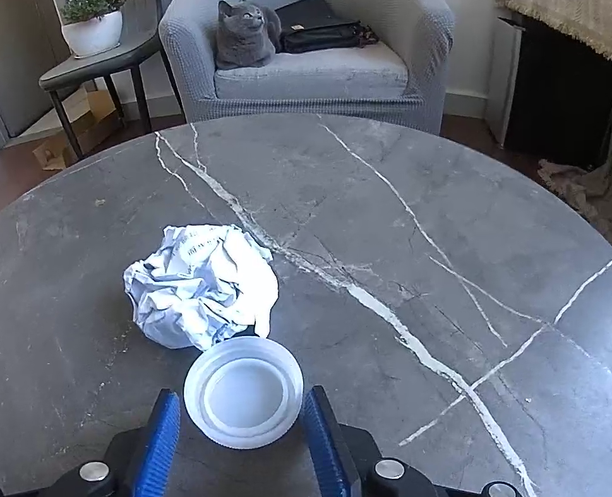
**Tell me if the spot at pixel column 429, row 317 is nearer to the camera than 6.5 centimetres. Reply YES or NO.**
NO

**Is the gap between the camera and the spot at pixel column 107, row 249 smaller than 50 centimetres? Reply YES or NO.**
YES

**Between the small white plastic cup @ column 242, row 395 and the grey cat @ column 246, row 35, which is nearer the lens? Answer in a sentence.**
The small white plastic cup is in front.

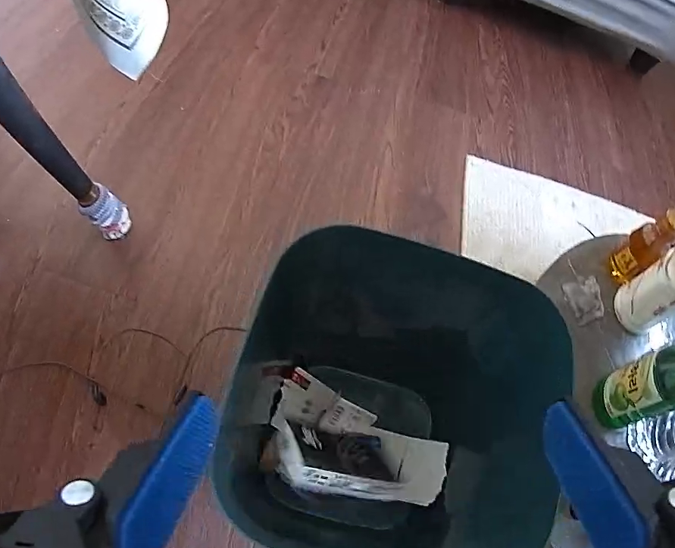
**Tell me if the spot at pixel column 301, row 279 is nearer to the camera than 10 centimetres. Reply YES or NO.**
NO

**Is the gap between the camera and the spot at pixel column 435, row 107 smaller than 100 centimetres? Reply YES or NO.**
YES

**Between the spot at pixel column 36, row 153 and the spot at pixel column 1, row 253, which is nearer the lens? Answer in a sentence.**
The spot at pixel column 36, row 153 is in front.

